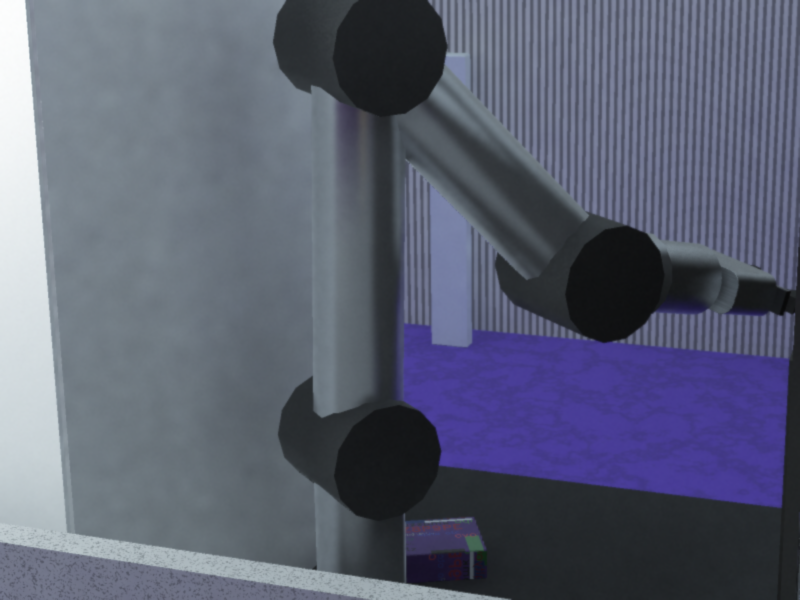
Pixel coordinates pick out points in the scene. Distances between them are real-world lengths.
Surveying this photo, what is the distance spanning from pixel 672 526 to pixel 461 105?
1.798 feet

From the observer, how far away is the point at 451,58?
4.592 meters

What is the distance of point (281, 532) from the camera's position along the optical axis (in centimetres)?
145.6

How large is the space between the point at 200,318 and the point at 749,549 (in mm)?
569

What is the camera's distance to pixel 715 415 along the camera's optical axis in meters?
4.261

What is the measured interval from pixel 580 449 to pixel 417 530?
101.16 inches

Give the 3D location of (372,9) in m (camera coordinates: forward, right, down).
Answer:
(1.169, -0.019, -0.200)

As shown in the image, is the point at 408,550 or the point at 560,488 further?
the point at 560,488

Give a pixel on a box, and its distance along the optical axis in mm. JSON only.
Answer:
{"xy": [444, 550], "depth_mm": 1483}

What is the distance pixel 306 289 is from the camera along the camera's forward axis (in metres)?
1.449

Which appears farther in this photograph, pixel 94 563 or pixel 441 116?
pixel 441 116

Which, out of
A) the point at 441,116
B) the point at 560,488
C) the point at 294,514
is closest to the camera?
the point at 441,116

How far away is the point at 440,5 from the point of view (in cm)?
474.6

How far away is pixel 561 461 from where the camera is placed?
156.89 inches

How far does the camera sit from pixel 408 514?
5.339 ft

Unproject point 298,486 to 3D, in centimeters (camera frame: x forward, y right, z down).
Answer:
(147.5, -8.8, 16.2)

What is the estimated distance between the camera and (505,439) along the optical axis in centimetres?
412.7

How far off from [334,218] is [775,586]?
0.537 m
